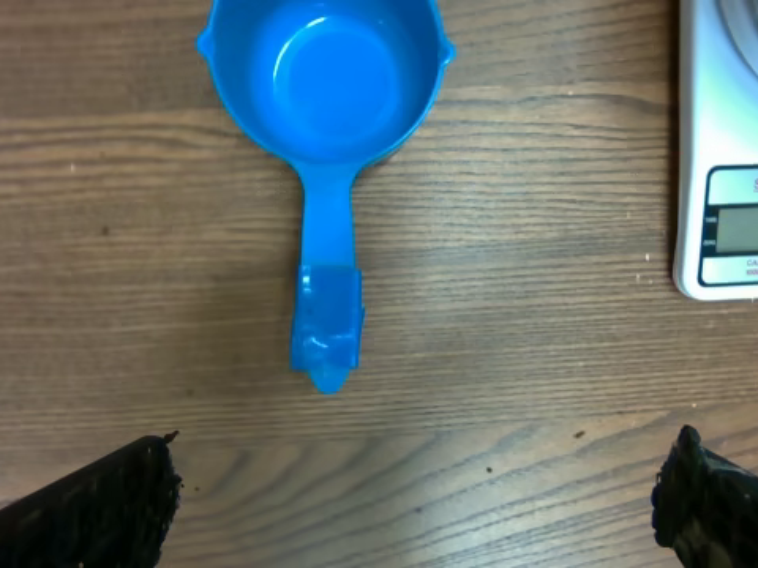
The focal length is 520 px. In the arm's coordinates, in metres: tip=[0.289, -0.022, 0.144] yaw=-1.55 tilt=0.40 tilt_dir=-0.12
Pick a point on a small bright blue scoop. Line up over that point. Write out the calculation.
Small bright blue scoop: pixel (327, 142)
Where the gripper would land: (404, 335)
Gap right in the picture ≈ -0.036 m
Gap up in the picture ≈ 0.090 m
Picture right, in the arm's axes = (cos(yaw), sin(yaw)) = (cos(-1.55), sin(-1.55)) = (0.021, -1.000)
Picture up, in the arm's axes = (-sin(yaw), cos(yaw)) = (1.000, 0.021)
Move = gap right × picture right + gap up × picture up = -0.036 × (0.021, -1.000) + 0.090 × (1.000, 0.021) = (0.089, 0.038) m
Goal = tip + move = (0.289, -0.022) + (0.089, 0.038) = (0.378, 0.016) m
Length of the move = √(0.089² + 0.038²) = 0.097 m
Already lined up (within 0.02 m)? 0.097 ≥ 0.02, so no
